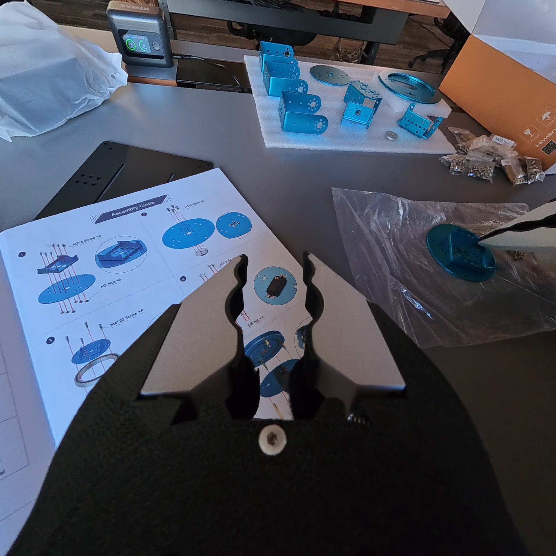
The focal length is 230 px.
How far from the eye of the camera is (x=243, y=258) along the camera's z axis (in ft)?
0.414

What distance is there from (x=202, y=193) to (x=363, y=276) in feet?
0.631

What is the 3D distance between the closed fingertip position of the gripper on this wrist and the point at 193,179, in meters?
0.179

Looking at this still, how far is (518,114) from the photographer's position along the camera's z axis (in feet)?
1.278

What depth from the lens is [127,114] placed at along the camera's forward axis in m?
0.309

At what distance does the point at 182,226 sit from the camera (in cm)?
23.2

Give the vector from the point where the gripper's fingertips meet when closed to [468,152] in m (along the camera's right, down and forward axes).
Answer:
(0.299, -0.183, 0.213)

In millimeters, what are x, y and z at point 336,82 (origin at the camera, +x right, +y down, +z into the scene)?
(109, -363, 433)

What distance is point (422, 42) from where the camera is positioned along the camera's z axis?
9.514ft

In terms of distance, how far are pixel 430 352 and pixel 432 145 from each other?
1.136 feet

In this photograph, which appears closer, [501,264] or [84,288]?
[84,288]

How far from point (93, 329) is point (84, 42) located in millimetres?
371

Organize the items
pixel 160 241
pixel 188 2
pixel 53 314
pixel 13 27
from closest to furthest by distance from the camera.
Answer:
pixel 53 314 < pixel 160 241 < pixel 13 27 < pixel 188 2

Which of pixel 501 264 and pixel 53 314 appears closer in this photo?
pixel 53 314

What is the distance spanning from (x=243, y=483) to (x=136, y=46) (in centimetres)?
53.9

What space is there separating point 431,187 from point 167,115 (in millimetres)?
380

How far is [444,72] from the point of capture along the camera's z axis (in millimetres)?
2549

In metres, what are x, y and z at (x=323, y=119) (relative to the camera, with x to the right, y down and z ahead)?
(0.063, -0.222, 0.326)

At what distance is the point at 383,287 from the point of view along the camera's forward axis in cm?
22.5

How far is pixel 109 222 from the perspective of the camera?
221 mm

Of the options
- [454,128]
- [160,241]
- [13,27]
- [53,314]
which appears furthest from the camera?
[454,128]

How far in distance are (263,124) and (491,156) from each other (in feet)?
1.174

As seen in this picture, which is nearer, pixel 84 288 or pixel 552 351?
pixel 84 288

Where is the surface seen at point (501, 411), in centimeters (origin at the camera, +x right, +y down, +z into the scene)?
(18.1, 10.8, 18.9)

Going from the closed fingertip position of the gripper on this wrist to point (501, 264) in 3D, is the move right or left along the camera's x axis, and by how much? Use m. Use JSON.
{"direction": "right", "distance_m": 0.260}

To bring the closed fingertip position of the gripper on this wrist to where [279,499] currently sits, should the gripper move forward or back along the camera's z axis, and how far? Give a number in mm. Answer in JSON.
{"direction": "back", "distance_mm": 111}

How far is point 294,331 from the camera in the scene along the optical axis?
0.647 feet
